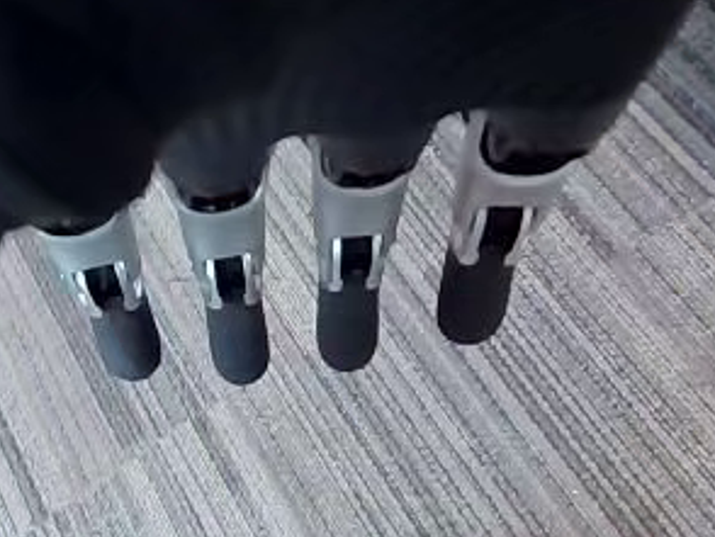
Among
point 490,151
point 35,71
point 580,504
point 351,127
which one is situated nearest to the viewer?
point 35,71

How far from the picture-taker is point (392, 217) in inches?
6.38

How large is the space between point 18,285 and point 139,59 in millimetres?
739

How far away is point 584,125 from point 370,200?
4.7 cm

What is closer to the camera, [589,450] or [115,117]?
[115,117]

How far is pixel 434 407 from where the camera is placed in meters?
0.610

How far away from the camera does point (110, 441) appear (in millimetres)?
655

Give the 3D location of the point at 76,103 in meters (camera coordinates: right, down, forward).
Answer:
(-0.025, -0.015, 0.070)

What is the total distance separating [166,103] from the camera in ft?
0.253

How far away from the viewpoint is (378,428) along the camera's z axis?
2.006 feet

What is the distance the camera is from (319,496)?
0.599 metres

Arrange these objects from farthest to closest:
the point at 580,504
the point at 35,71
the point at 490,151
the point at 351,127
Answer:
the point at 580,504, the point at 490,151, the point at 351,127, the point at 35,71

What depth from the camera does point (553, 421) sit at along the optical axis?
59.3cm

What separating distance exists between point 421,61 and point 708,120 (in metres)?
0.628

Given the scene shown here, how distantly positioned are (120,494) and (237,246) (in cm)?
53.9

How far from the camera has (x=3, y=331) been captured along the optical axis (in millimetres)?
721

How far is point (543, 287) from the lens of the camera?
63.4cm

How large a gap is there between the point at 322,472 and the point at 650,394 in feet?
0.778

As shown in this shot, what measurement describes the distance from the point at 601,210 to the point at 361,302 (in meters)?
0.504

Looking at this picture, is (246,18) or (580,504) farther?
(580,504)

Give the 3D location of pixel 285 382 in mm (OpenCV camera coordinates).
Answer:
(-58, 94, 643)

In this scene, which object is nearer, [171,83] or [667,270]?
[171,83]

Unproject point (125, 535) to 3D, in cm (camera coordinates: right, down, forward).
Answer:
(-19.6, 22.8, 61.5)
